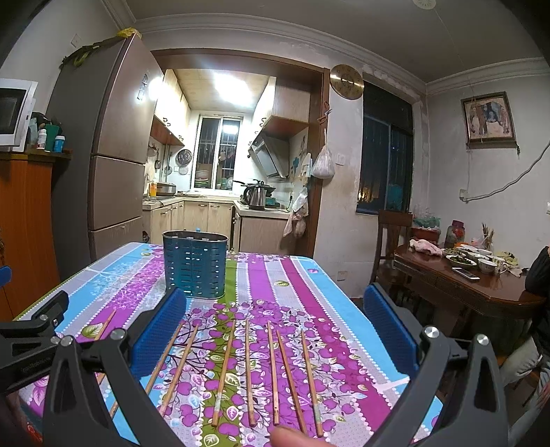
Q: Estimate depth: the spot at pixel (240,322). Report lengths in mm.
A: It's roughly 395 millimetres from the lens.
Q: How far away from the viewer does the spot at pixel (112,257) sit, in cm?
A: Its depth is about 57.6 centimetres.
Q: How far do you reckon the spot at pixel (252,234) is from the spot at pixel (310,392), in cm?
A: 169.5 centimetres or so.
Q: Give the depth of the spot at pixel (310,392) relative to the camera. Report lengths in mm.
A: I'd say 230 millimetres.
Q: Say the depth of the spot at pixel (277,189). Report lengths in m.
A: Approximately 2.888 metres.
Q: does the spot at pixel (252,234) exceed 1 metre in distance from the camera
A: Yes
